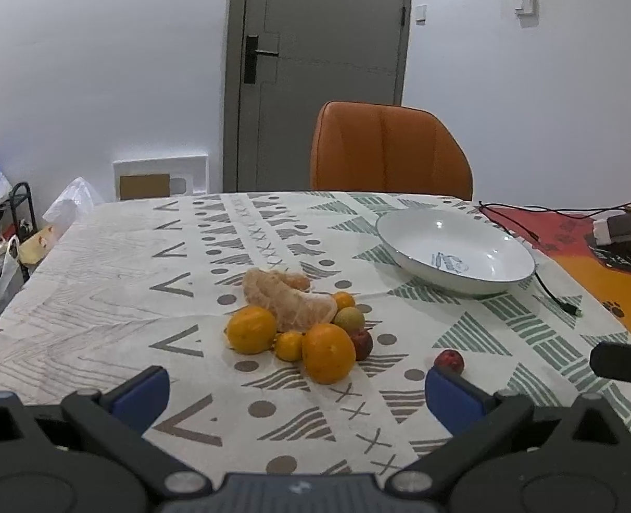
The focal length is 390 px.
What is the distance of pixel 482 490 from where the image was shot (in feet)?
0.172

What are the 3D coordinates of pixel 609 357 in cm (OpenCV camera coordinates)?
(15.5, 5.0, 15.4)

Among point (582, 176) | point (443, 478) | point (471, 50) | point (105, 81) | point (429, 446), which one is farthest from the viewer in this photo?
point (105, 81)

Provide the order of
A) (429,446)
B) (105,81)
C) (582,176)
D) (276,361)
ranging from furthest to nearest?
(105,81) > (582,176) > (276,361) > (429,446)

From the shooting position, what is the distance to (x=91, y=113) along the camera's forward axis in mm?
1492

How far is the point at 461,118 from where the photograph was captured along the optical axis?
1447 mm

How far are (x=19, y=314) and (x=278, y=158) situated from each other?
164.9cm

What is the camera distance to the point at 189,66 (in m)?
1.547

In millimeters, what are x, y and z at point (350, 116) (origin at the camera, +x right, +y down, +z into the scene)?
(89, -347, 915)

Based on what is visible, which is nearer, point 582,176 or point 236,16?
point 582,176

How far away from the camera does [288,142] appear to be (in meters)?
1.830

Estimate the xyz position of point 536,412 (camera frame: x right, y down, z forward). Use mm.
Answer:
(58, 39, 83)

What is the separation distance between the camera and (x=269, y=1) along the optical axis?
1.503m

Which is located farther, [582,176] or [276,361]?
[582,176]

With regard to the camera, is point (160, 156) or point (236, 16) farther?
point (160, 156)

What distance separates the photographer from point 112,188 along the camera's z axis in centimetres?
166.8

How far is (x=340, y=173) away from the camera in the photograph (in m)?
0.877

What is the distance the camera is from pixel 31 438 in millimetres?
57

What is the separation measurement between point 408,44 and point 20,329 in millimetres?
2012

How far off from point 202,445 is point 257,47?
5.784ft

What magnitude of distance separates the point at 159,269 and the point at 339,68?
1659mm

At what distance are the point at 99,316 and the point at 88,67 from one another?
1.648 meters

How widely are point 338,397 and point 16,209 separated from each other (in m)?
1.922
